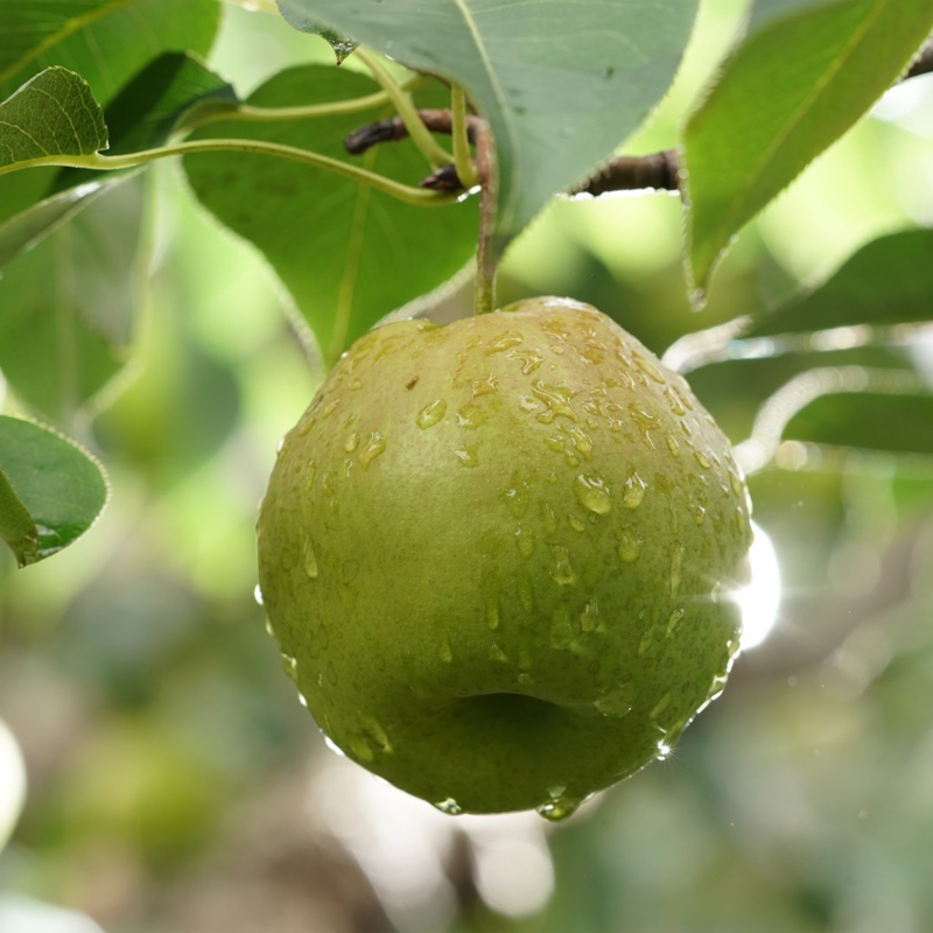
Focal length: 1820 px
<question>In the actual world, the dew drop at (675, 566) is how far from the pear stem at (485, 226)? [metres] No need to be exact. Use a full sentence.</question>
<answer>The distance separating the dew drop at (675, 566) and the pear stem at (485, 226) is roughly 0.07 m.</answer>
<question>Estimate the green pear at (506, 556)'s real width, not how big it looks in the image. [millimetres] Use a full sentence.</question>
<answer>The real-world width of the green pear at (506, 556) is close to 75 mm.</answer>
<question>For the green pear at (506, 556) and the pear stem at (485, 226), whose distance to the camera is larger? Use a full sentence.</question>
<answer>Comparing the green pear at (506, 556) with the pear stem at (485, 226), the object at greater depth is the pear stem.</answer>
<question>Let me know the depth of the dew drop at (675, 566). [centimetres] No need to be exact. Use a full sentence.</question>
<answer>The dew drop at (675, 566) has a depth from the camera of 27 cm.</answer>
